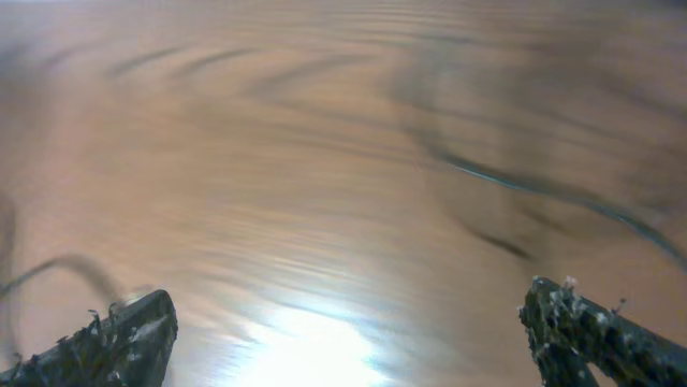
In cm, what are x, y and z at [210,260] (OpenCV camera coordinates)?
(-12.9, 6.9, 34.8)

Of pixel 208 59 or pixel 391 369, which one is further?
pixel 208 59

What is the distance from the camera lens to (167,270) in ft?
1.182

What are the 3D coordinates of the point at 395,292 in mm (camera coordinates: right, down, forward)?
(47, 86, 298)

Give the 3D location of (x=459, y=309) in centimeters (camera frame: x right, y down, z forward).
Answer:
(9.8, 9.5, 28.3)

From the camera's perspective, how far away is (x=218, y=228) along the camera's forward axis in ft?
1.147

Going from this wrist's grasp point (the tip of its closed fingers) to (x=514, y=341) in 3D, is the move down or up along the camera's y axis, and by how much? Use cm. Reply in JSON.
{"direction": "down", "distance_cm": 8.2}

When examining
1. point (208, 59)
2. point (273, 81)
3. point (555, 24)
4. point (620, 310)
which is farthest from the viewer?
point (208, 59)

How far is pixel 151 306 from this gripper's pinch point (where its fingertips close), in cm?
4.8

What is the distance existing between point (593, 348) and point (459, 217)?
0.227 m

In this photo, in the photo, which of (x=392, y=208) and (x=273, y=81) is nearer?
(x=392, y=208)

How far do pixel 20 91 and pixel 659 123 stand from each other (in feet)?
2.243

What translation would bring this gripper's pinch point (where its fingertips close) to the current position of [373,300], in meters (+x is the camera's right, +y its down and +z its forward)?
(0.029, 0.059, 0.207)

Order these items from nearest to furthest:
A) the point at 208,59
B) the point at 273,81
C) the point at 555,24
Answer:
1. the point at 555,24
2. the point at 273,81
3. the point at 208,59

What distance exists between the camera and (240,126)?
1.164ft

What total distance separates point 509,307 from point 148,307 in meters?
0.269

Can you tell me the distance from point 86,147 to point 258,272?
0.267 metres

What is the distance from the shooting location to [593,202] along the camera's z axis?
0.871ft

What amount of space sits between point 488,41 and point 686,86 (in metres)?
0.145

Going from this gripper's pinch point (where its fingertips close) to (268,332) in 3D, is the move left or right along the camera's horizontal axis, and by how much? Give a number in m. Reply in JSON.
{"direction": "left", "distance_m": 0.066}

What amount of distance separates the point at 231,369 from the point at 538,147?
33.8cm

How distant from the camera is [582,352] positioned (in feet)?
0.240

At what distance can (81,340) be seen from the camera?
0.067 meters

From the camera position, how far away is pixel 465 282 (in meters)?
0.284

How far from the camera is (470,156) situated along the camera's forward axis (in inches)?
11.54

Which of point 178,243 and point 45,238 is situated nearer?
point 178,243

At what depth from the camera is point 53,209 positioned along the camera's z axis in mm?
412
